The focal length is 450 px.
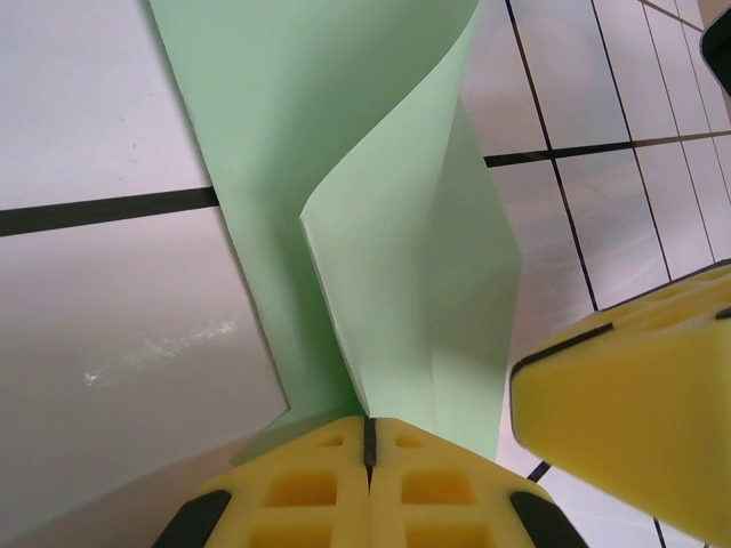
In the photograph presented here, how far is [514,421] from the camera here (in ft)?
0.29

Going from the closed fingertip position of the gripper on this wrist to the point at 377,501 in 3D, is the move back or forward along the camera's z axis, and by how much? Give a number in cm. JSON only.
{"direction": "back", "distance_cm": 3.2}

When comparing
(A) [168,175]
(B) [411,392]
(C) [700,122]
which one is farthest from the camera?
(C) [700,122]

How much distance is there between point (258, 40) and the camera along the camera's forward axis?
0.334 ft

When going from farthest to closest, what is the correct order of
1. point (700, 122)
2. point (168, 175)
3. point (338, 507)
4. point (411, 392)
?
point (700, 122) → point (411, 392) → point (168, 175) → point (338, 507)

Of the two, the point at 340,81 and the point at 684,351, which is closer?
the point at 684,351

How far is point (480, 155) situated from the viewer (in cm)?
15.0

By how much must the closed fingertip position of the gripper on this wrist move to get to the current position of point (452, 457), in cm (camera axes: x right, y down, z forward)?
(1.3, -0.5, -2.0)

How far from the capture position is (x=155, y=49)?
3.42 inches

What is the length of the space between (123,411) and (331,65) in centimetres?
8.9

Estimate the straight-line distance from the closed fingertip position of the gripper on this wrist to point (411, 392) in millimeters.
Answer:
18

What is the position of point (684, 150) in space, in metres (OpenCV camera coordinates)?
(0.228, -0.090, 0.318)

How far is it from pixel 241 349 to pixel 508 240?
10.0 centimetres

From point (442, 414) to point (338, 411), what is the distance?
31mm

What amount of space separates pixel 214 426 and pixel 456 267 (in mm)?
77

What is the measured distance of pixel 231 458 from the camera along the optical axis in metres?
0.08

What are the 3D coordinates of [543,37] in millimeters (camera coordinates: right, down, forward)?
(80, -106, 199)

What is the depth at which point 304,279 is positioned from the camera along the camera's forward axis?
0.10m

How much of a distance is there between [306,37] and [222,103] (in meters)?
0.03

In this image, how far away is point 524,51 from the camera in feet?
0.61

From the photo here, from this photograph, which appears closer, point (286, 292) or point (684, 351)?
point (684, 351)

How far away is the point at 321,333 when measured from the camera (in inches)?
3.86

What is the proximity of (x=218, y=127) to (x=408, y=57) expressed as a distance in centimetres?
6.4

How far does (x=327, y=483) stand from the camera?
0.07 m

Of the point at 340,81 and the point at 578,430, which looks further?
the point at 340,81

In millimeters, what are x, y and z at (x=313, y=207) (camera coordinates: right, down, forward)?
(-10, -14, 94)

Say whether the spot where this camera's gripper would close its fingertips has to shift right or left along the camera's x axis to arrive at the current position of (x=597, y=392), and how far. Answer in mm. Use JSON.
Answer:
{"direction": "right", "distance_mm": 38}
